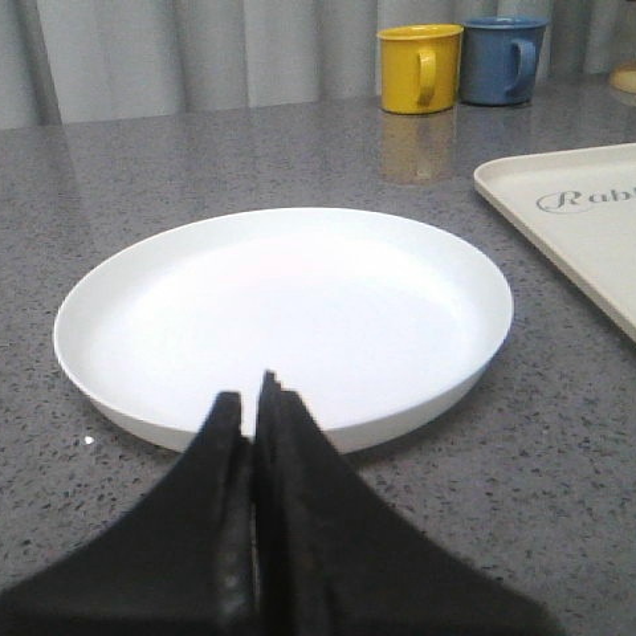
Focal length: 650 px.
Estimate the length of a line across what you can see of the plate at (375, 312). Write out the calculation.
Actual size ~ 17.1 cm
Edges: (55, 327), (506, 331)
Size in the image = sqrt((506 - 55)**2 + (331 - 327)**2) = 451 px
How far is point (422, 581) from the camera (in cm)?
6.3
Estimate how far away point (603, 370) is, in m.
0.24
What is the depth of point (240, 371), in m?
0.26
